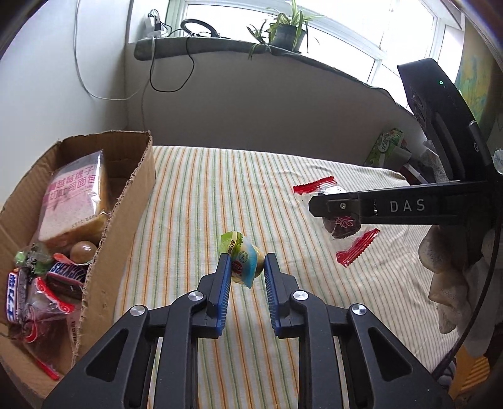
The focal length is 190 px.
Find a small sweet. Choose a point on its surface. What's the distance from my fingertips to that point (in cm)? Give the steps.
Where the fingertips would meet: pixel (247, 259), depth ~ 13.1 cm
Small sweet: pixel (247, 257), depth ~ 11.6 cm
Ahead = object depth - fingertip depth = 11.6 - 13.1 = -1.5 cm
Right of the fingertips ~ 0.0 cm
Down from the fingertips ~ -0.5 cm
Distance = sqrt(ahead**2 + right**2 + down**2) = sqrt((-1.5)**2 + 0.0**2 + (-0.5)**2) = 1.6 cm
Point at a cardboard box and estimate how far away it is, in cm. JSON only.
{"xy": [128, 151], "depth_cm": 19.3}
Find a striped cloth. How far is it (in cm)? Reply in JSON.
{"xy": [207, 193], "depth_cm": 22.5}
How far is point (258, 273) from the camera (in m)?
0.120
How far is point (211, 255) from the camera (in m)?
0.173
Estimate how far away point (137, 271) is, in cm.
14.5
